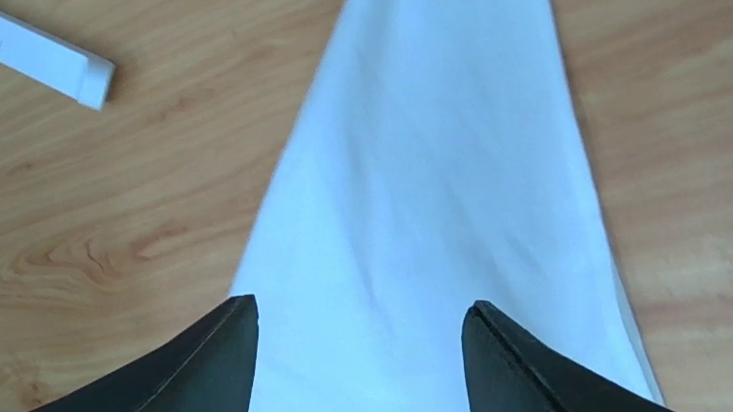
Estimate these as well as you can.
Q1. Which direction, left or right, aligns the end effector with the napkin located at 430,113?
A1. right

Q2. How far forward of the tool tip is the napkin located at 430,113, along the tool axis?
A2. around 186 millimetres

